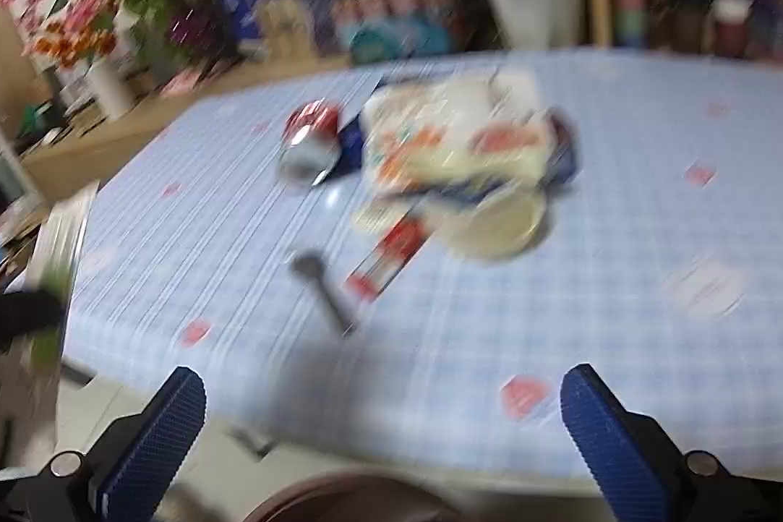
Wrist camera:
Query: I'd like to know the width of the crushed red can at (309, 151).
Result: Approx. 5.9 centimeters
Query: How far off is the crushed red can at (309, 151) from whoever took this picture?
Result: Approx. 41.8 centimeters
